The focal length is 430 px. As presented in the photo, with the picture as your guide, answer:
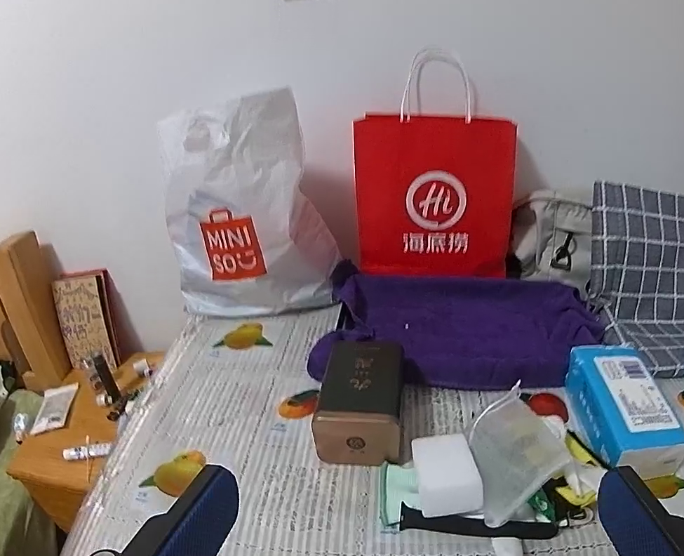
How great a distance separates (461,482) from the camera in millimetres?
300

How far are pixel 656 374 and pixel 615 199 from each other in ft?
0.844

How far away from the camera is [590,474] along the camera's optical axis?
11.11 inches

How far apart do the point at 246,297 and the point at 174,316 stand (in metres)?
0.342

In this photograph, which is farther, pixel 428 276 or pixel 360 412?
pixel 428 276

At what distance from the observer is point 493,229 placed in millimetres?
607

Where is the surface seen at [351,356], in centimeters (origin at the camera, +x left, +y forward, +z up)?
(-1.0, 44.6, -8.1)

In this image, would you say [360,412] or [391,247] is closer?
[360,412]

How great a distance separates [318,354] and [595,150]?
0.581m

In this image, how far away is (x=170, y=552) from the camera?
0.232 ft

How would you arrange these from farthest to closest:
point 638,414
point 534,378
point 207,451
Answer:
point 534,378 → point 207,451 → point 638,414

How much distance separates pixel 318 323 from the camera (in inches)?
24.34

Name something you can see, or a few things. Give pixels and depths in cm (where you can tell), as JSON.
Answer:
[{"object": "white block", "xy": [446, 477], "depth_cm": 30.8}, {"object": "purple towel", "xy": [469, 336], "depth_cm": 55.9}, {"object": "blue tissue pack", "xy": [627, 417], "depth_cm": 32.7}, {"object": "mesh pouch", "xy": [515, 455]}, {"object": "dark box", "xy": [360, 410], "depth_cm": 37.3}, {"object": "checked cushion", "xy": [659, 280], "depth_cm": 53.5}]

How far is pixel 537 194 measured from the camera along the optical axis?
0.603m

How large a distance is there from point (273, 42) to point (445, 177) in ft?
1.190

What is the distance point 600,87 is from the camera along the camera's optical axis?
593 mm

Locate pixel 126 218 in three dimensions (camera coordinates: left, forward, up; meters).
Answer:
(0.434, 0.787, 0.131)

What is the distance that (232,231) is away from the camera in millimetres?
556
